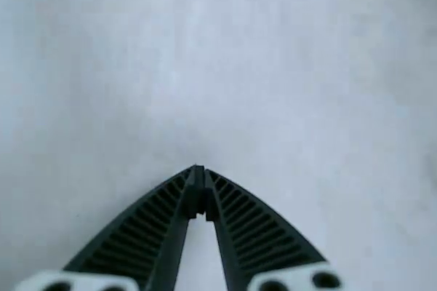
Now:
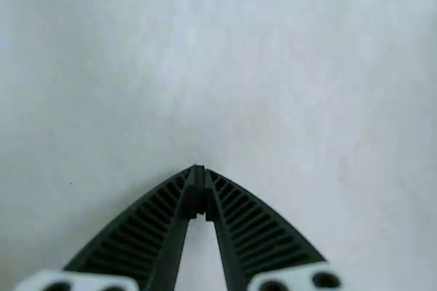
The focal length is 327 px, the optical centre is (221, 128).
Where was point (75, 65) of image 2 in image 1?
[70, 107]
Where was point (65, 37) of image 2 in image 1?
[60, 82]
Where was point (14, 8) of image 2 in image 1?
[12, 58]
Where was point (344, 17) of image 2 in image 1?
[316, 49]
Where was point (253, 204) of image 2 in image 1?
on the gripper
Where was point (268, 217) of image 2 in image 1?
on the gripper
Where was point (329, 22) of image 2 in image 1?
[302, 54]
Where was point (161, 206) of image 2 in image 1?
on the gripper
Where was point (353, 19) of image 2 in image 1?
[324, 50]
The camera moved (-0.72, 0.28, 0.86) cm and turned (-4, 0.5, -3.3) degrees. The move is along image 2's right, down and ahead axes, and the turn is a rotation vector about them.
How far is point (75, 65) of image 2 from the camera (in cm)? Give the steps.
In image 1: (70, 107)
Lens distortion: small
With the camera's turn undone = (70, 107) rotated by (4, -0.5, 3.3) degrees = (67, 75)
Disparity in y = 75 - 65 = 10 px
Pixels from centre = 75 - 128 = -53 px
Depth = (focal length * move down - pixels from centre * move ahead) / disparity = (327 * 0.28 - (-53) * 0.86) / 10 = (91.56 - (-45.58)) / 10 = 137.14 / 10 = 13.7 cm
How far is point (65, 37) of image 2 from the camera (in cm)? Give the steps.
In image 1: (60, 82)
Lens distortion: small
With the camera's turn undone = (60, 82) rotated by (4, -0.5, 3.3) degrees = (58, 49)
Disparity in y = 49 - 37 = 12 px
Pixels from centre = 49 - 128 = -79 px
Depth = (focal length * move down - pixels from centre * move ahead) / disparity = (327 * 0.28 - (-79) * 0.86) / 12 = (91.56 - (-67.94)) / 12 = 159.5 / 12 = 13.3 cm
